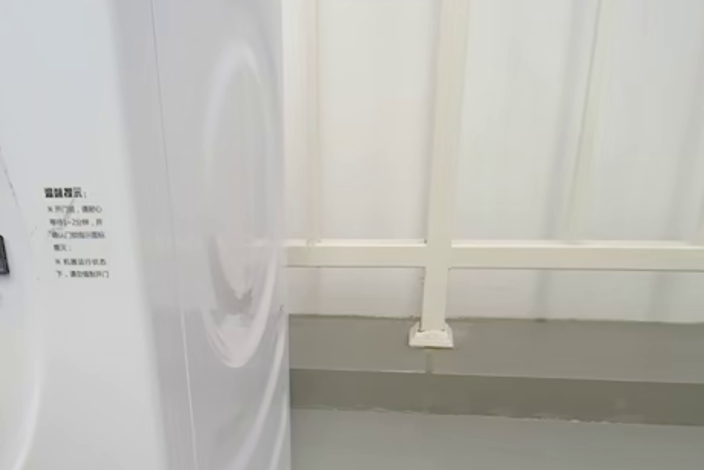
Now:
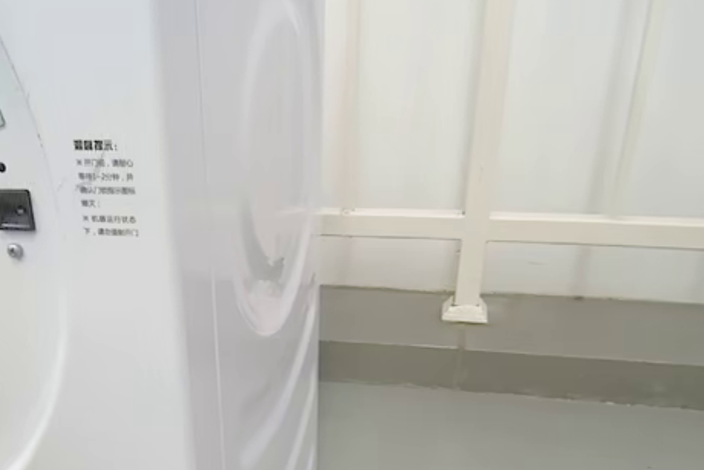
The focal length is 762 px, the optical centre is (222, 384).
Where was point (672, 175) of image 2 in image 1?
[624, 199]
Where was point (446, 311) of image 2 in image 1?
[413, 337]
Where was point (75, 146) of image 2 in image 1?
[46, 194]
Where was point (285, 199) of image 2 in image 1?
[250, 235]
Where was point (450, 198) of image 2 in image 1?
[412, 228]
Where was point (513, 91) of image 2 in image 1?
[469, 123]
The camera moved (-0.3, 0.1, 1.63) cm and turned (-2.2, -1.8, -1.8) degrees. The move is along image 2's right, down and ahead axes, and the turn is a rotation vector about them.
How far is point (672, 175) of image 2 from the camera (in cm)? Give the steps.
Same point in image 1: (624, 199)
Lens distortion: too large to triangulate
Depth by eye ~ 108.4 cm
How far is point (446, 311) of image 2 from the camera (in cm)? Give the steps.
Same point in image 1: (413, 337)
Lens distortion: small
Without the rotation = (413, 337) rotated by (2.2, 1.8, 1.8) degrees = (441, 314)
Parallax in x = 441 - 446 = -5 px, too small to triangulate
Depth by eye ~ 121.3 cm
